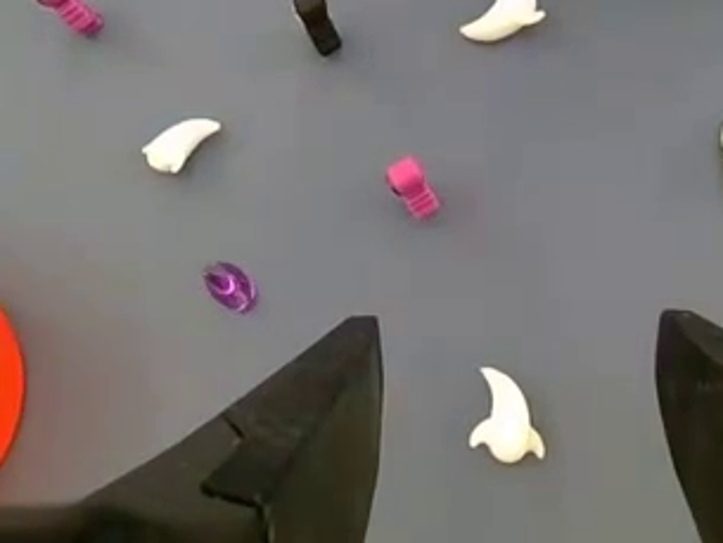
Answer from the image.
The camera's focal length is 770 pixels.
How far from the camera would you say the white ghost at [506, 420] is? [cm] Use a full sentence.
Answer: Along the camera's viewing axis, the white ghost at [506, 420] is 26.2 cm out.
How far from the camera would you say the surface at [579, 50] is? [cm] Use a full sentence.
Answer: Along the camera's viewing axis, the surface at [579, 50] is 29.4 cm out.
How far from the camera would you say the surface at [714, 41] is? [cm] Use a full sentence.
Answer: Along the camera's viewing axis, the surface at [714, 41] is 28.1 cm out.
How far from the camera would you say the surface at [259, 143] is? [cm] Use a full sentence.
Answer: Along the camera's viewing axis, the surface at [259, 143] is 32.0 cm out.
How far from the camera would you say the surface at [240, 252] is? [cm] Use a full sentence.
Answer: Along the camera's viewing axis, the surface at [240, 252] is 31.1 cm out.
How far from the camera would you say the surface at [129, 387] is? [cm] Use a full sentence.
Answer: Along the camera's viewing axis, the surface at [129, 387] is 31.0 cm out.
